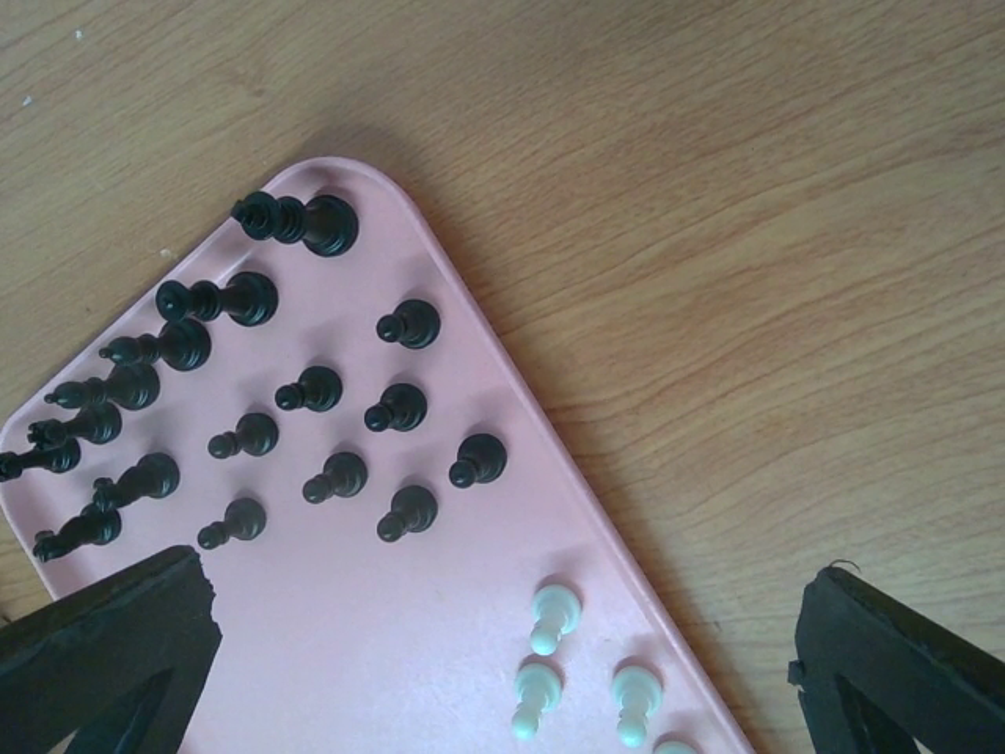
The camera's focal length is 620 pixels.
If you measured the white pawn at 556,603 with a tape, what would you get along its longest side?
Roughly 2.1 cm.
Please determine how far apart the pink tray at 365,644 and the white pawn at 556,603 are.
Roughly 7.8 cm.
What's the camera depth reading for the pink tray at 365,644?
Roughly 22.3 cm.
